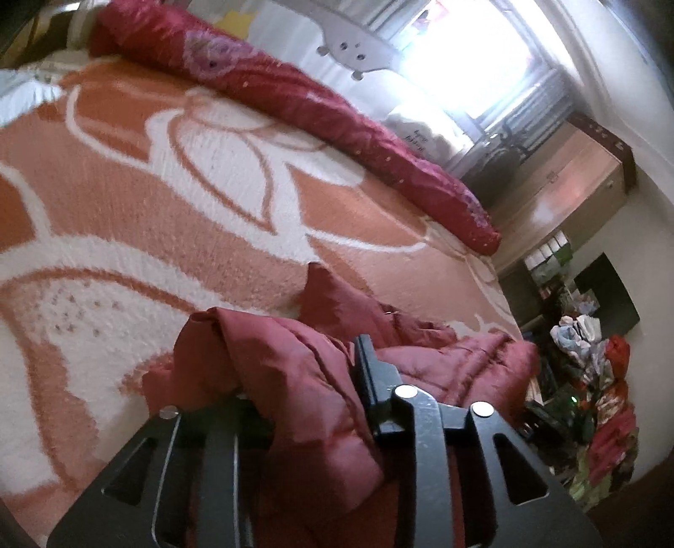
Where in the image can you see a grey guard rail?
[354,42]

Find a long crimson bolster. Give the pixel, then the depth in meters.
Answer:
(295,97), 0.571 meters

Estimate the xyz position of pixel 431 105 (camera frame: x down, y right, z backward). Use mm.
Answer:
(-901, 563, -1066)

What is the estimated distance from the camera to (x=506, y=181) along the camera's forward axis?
182.2cm

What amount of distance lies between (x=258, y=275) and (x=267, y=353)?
0.208 m

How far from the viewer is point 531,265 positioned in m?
1.551

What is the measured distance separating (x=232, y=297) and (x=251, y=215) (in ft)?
0.436

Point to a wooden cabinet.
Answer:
(560, 194)

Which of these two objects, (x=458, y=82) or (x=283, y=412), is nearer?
(x=283, y=412)

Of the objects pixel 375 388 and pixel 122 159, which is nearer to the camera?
pixel 375 388

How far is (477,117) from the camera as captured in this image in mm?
1631

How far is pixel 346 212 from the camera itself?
486 mm

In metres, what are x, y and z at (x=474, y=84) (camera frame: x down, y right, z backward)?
(-1.549, 1.214, -1.399)

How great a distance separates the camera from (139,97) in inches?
12.56

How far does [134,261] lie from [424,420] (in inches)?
10.18

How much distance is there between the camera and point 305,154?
54.4 cm

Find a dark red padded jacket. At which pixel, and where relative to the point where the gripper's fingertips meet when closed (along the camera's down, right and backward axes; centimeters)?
(303,371), offset (-0.3, -0.7, 4.6)

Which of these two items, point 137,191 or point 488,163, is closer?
point 137,191

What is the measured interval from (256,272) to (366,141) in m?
0.585

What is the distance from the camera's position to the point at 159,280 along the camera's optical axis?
0.210 meters

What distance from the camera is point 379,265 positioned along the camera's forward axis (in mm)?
446
